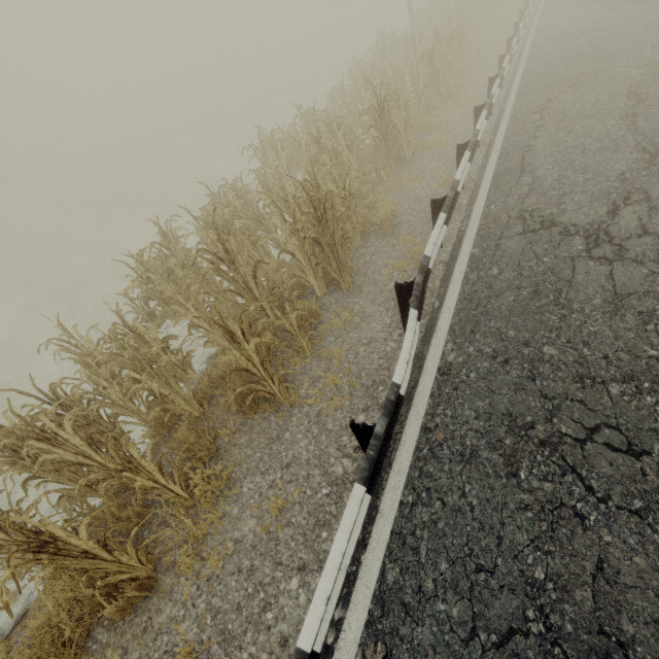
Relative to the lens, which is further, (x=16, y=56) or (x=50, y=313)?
(x=16, y=56)

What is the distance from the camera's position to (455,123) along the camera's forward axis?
9.55 meters

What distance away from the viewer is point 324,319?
18.0 ft

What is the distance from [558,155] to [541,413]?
18.5 feet

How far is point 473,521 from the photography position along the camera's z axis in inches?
112

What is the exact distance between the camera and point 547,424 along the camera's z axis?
3160 millimetres

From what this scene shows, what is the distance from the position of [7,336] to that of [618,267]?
15.2 meters

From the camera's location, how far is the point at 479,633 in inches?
93.4

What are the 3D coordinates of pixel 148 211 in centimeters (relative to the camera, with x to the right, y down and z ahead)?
(-825, -538, 1505)

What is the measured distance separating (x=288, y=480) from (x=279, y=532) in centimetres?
53

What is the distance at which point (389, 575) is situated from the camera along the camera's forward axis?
2.79m

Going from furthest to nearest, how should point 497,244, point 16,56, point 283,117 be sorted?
point 16,56
point 283,117
point 497,244

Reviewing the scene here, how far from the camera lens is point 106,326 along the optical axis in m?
8.77

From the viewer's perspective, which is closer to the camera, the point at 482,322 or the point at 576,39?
the point at 482,322

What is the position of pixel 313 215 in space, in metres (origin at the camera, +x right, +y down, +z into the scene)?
(-0.23, -1.63, 4.73)

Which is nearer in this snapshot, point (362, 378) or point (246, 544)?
point (246, 544)

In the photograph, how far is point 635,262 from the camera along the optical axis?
4.08 meters

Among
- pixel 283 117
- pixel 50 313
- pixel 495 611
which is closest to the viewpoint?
pixel 495 611

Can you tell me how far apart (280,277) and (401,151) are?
5668 mm

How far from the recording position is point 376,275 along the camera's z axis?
5.87m
